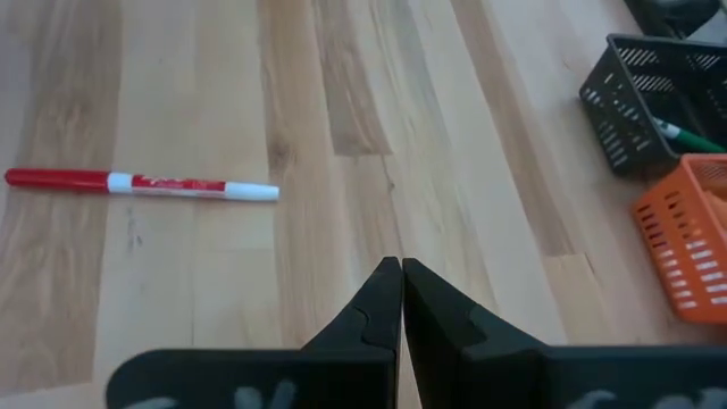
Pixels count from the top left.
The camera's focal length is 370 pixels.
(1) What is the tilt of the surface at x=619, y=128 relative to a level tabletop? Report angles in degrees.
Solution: About 77 degrees
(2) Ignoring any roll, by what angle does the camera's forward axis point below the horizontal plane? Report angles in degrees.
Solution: About 63 degrees
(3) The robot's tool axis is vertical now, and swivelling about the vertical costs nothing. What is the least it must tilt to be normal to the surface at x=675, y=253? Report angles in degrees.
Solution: About 79 degrees
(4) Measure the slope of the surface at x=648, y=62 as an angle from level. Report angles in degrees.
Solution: About 78 degrees
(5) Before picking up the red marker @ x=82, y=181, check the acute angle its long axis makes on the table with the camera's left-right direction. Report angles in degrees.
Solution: About 2 degrees
